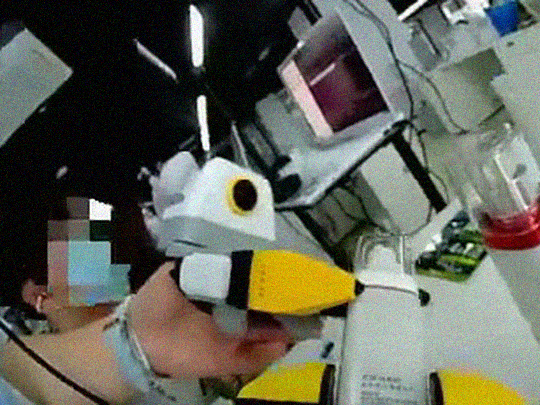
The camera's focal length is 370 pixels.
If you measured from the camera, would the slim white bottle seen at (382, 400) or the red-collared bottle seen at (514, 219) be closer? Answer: slim white bottle
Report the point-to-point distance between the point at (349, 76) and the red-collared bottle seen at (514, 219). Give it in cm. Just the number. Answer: 61.9
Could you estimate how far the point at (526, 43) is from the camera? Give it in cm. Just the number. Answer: 196.1
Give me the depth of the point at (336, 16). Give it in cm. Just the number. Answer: 62.6
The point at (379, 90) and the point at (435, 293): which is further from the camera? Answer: point at (379, 90)
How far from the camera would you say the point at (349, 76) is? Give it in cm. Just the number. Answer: 69.4
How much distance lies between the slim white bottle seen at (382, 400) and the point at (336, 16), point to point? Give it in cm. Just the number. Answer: 67.5
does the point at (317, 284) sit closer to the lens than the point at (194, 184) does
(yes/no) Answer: Yes
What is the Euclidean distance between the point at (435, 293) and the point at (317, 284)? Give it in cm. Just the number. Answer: 26.3
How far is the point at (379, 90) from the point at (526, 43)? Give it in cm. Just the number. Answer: 222.4
